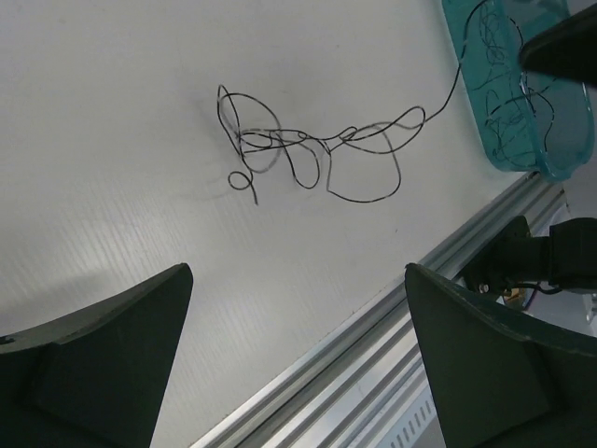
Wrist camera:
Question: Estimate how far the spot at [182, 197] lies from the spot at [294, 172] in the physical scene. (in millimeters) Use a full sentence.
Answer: A straight line from the spot at [294, 172] to the spot at [182, 197] would be 111 mm long.

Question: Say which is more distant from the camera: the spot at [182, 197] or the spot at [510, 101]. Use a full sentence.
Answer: Of the spot at [182, 197] and the spot at [510, 101], the camera is farther from the spot at [510, 101].

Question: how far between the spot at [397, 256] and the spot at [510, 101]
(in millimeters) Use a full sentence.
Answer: Taking depth into account, the spot at [397, 256] and the spot at [510, 101] are 283 mm apart.

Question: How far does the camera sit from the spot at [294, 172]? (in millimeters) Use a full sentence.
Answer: From where the picture was taken, the spot at [294, 172] is about 344 mm away.

